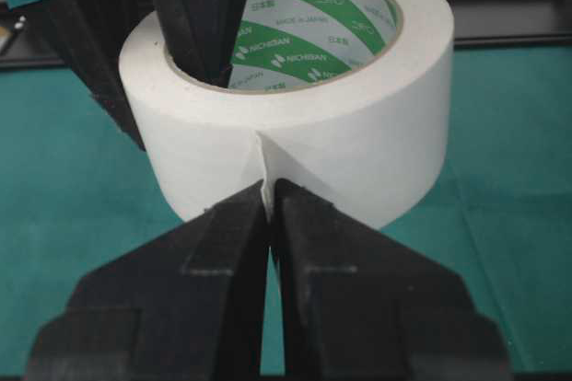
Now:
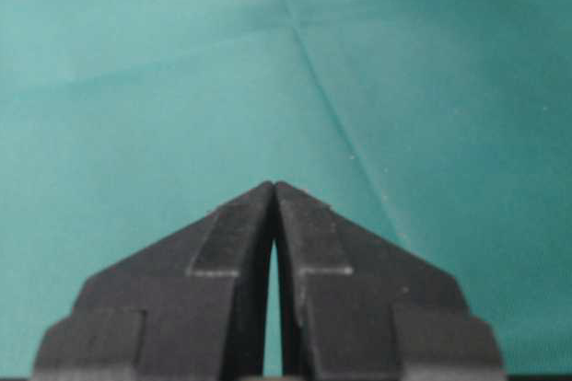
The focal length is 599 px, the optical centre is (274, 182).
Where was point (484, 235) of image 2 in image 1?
out of view
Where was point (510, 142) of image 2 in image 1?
out of view
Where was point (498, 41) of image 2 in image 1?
out of view
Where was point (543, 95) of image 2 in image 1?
out of view
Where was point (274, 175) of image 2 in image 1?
hidden
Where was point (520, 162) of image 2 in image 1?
out of view
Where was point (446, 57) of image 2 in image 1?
out of view
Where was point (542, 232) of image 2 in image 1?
out of view
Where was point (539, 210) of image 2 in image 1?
out of view
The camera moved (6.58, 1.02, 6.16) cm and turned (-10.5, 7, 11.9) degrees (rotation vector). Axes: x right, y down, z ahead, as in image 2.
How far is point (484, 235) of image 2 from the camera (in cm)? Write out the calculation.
Match in image 1: out of view, so can't triangulate
Estimated depth: about 28.2 cm
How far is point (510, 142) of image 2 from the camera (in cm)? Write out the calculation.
Match in image 1: out of view, so can't triangulate
Estimated depth: about 31.3 cm
